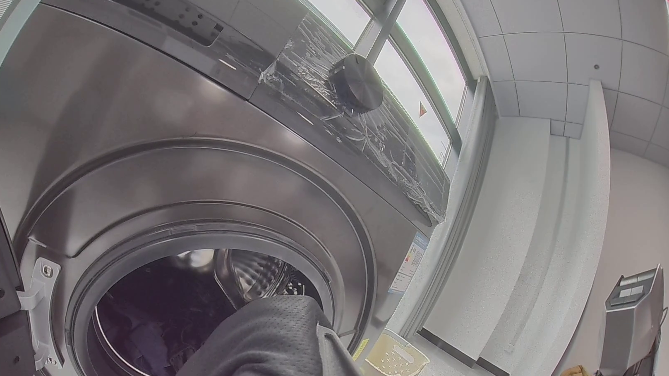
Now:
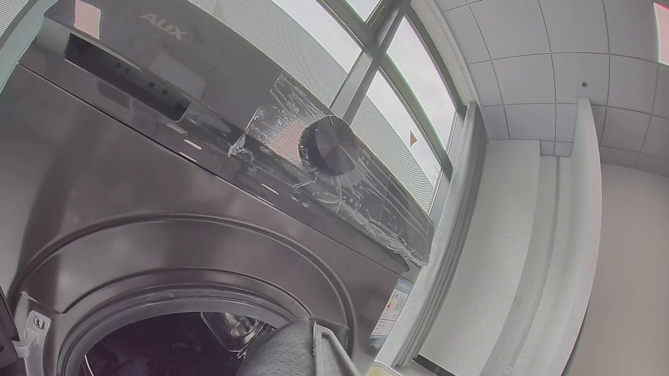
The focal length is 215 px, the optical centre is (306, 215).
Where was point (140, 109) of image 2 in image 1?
[170, 34]
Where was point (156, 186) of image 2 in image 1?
[184, 109]
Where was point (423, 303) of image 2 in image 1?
[429, 276]
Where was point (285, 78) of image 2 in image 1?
[311, 17]
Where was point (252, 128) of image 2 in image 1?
[283, 56]
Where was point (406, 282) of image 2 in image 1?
[423, 237]
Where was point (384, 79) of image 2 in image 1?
[393, 49]
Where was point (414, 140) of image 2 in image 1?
[423, 112]
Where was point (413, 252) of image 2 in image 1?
[431, 204]
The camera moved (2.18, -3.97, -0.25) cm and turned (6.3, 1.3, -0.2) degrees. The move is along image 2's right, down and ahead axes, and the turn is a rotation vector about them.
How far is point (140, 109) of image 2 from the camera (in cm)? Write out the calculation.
Same point in image 1: (170, 34)
Lens distortion: too large to triangulate
Estimated depth: about 12.2 cm
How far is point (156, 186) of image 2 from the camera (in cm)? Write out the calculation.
Same point in image 1: (184, 109)
Lens distortion: too large to triangulate
Estimated depth: about 14.0 cm
